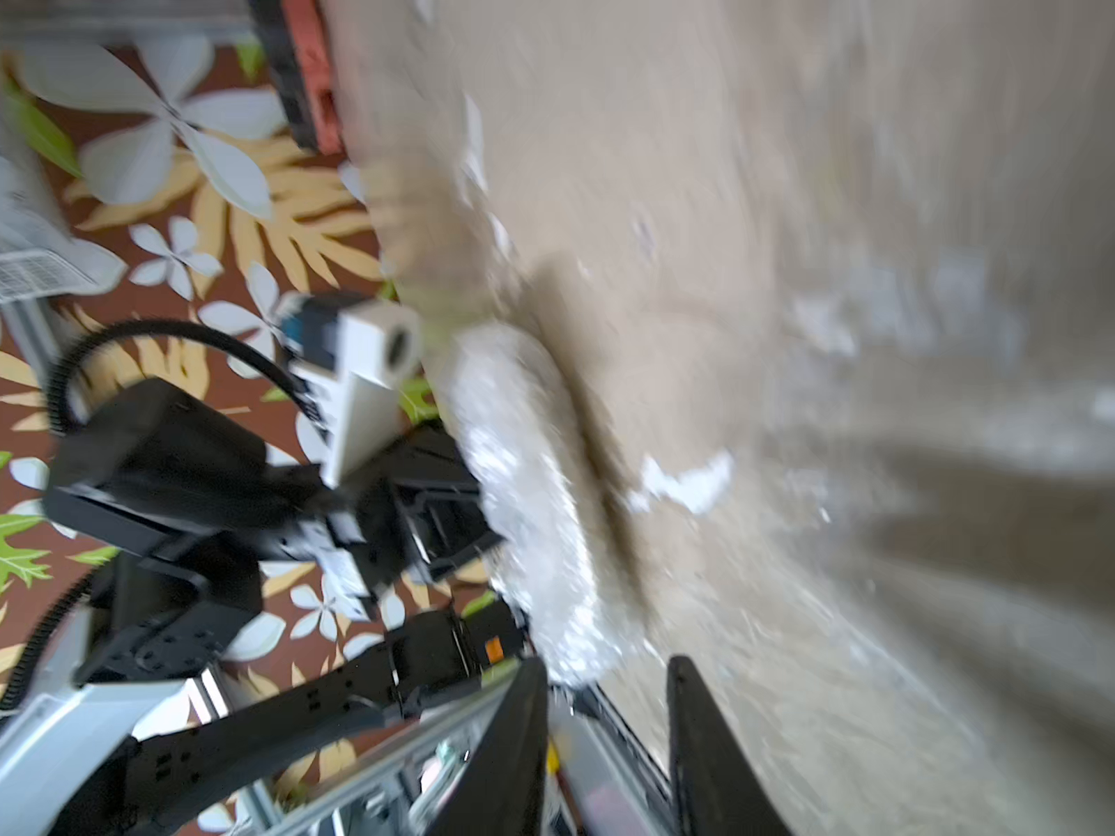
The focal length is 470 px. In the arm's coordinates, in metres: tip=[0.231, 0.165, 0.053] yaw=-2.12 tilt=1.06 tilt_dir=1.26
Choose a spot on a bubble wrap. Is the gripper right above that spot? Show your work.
Bubble wrap: at (556, 570)
Where the gripper would land: (771, 578)
Gap right in the picture: about -0.070 m
Gap up in the picture: about -0.065 m
Picture right, in the arm's axes = (cos(yaw), sin(yaw)) = (cos(-2.12), sin(-2.12)) = (-0.522, -0.853)
Picture up, in the arm's axes = (-sin(yaw), cos(yaw)) = (0.853, -0.522)
Move = gap right * picture right + gap up * picture up = -0.070 * (-0.522, -0.853) + (-0.065) * (0.853, -0.522) = (-0.019, 0.094) m
Goal = tip + move = (0.231, 0.165) + (-0.019, 0.094) = (0.212, 0.259) m
Length of the move = sqrt((-0.019)^2 + 0.094^2) = 0.096 m
Lined up (within 0.02 m)? 0.096 >= 0.02, so no
